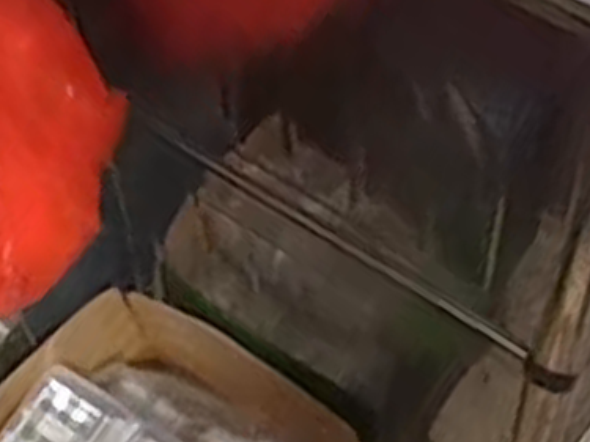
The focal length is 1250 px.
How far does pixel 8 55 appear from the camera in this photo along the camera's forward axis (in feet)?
2.22

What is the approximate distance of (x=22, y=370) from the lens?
1015 mm

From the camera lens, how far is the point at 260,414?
3.489 feet

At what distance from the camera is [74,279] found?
3.386 feet

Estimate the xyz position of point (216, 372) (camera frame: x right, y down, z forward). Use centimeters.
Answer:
(-6.8, 13.1, 108.0)

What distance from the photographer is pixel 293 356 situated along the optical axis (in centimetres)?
99.1

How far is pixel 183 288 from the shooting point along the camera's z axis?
1.04 metres

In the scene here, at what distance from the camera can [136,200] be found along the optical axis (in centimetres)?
97.0

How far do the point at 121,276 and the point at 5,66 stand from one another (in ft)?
1.29

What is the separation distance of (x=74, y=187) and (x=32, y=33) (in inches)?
3.83

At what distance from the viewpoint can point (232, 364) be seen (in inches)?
41.65

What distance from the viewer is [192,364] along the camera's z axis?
108.9 cm

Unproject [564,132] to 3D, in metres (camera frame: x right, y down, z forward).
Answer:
(0.144, -0.047, 0.672)

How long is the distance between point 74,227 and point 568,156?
297 mm

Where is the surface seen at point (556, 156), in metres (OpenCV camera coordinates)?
(0.142, -0.035, 0.681)
